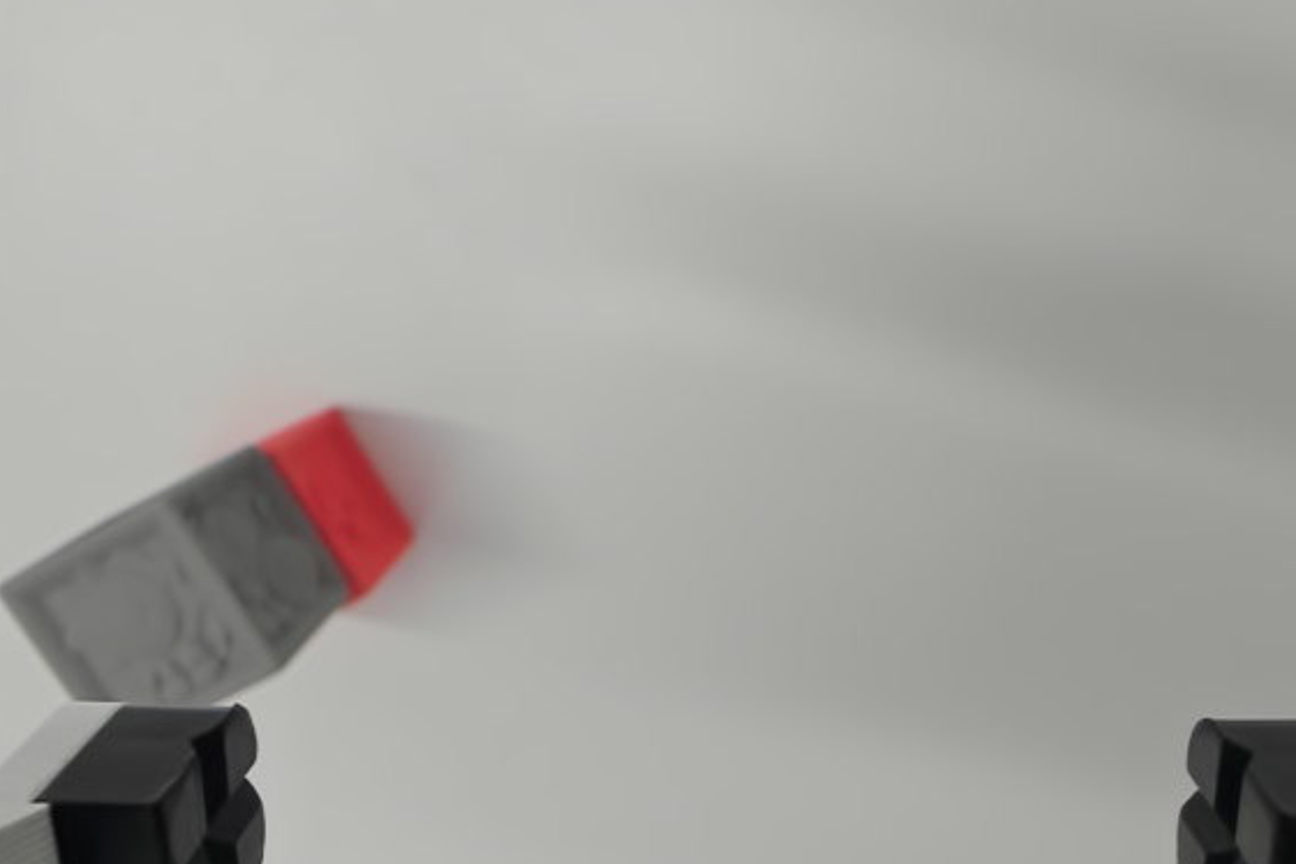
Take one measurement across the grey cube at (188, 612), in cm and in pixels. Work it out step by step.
Real size: about 5.4 cm
Edges: (125, 510), (236, 689)
Apparent size = sqrt((236 - 125)^2 + (689 - 510)^2) = 211 px
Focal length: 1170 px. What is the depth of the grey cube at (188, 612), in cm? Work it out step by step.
Distance from the camera = focal length * real size / apparent size = 1170 * 5.4 / 211 = 29.9 cm
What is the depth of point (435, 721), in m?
0.425
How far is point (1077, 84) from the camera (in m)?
0.368
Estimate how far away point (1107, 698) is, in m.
0.420
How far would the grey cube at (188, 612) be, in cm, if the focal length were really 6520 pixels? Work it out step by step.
Distance from the camera = focal length * real size / apparent size = 6520 * 5.4 / 211 = 166.9 cm
